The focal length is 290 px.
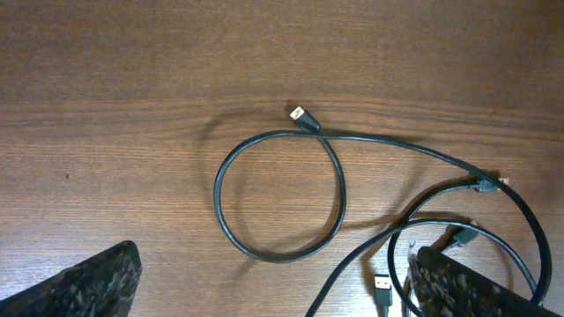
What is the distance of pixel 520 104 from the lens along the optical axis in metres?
0.28

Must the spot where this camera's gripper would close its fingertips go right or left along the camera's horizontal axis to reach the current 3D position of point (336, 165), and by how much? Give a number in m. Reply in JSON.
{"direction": "right", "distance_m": 0.050}

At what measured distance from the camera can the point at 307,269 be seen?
0.864 ft

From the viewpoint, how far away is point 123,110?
25.2cm

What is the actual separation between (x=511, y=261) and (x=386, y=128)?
0.18m

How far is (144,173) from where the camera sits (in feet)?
0.83

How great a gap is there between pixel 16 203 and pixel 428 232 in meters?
0.37

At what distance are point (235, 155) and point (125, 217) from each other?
0.11 metres

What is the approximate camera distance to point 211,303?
0.839 ft

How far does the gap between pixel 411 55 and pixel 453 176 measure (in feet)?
0.41

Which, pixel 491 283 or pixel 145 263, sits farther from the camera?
pixel 145 263

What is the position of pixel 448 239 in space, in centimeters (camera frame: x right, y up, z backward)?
(16.1, -7.7, -27.5)

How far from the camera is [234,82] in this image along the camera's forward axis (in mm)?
261

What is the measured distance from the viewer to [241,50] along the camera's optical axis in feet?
0.86

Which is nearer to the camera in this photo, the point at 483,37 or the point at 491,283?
the point at 491,283

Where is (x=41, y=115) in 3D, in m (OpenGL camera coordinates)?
(-0.210, 0.038, -0.246)

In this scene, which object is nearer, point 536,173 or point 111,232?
point 111,232

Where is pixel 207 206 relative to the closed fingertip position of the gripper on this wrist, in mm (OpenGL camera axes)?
(-67, -9, -162)

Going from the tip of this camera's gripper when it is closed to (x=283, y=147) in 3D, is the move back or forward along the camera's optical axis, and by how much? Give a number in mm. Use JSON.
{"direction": "forward", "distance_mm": 168}

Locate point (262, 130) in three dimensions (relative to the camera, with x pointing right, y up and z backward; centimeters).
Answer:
(-1.9, 2.6, -26.2)

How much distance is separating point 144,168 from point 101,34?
0.12m

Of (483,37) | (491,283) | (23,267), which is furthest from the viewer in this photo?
(483,37)

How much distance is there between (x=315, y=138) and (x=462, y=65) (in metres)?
0.16

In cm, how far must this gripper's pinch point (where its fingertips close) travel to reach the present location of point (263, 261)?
17.6

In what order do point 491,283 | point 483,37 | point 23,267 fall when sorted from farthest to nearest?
point 483,37 > point 23,267 > point 491,283

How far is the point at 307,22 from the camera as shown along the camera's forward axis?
0.27m

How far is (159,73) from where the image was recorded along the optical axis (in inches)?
10.06
